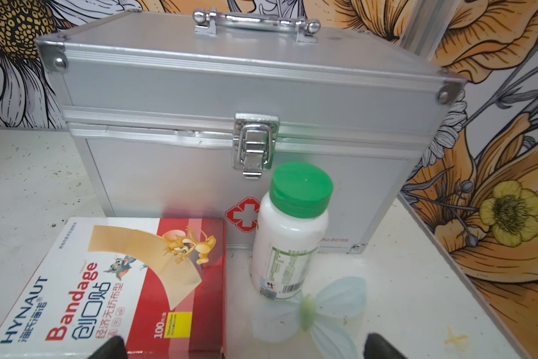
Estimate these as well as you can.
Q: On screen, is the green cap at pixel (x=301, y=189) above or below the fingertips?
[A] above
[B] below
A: A
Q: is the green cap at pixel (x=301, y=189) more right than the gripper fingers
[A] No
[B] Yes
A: B
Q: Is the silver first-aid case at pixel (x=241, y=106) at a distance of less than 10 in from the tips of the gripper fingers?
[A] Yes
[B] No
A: A
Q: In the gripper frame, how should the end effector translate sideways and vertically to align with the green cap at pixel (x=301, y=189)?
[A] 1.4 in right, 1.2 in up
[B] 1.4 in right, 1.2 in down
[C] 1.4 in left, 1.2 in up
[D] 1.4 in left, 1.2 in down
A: A
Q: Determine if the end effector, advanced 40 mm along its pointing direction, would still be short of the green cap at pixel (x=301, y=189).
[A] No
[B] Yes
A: B
